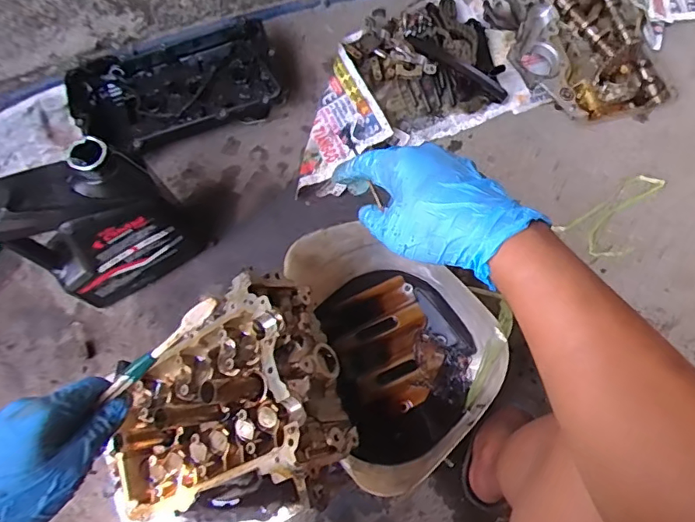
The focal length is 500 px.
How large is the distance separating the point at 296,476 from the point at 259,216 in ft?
1.651

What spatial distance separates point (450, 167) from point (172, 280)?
66.8 cm

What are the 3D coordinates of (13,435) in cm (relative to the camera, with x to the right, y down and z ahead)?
(-20.6, 10.8, 32.9)

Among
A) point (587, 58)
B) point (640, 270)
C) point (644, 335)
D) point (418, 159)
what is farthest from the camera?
point (587, 58)

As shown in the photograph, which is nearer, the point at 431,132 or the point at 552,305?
the point at 552,305

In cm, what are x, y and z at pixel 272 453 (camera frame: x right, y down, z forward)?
(-7.9, 20.6, 54.6)

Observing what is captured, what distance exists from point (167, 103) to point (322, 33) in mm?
336

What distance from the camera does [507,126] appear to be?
951mm

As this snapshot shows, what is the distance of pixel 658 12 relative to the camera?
95.7 cm

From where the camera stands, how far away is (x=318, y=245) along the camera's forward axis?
2.403 ft

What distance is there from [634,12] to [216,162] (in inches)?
33.37

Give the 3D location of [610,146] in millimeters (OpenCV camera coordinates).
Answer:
(492, -214, 908)

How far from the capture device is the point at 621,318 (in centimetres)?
27.0

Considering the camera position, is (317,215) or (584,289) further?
(317,215)

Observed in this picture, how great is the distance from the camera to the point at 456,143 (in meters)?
0.941

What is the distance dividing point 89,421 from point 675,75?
3.621 ft

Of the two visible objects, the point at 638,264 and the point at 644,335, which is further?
the point at 638,264

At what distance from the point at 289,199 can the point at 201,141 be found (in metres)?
0.217

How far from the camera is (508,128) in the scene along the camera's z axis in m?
0.950

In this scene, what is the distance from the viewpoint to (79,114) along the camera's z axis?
0.911 metres

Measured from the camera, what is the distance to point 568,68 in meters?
0.909

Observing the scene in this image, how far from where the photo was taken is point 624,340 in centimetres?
26.1

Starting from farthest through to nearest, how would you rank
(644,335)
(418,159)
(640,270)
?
1. (640,270)
2. (418,159)
3. (644,335)
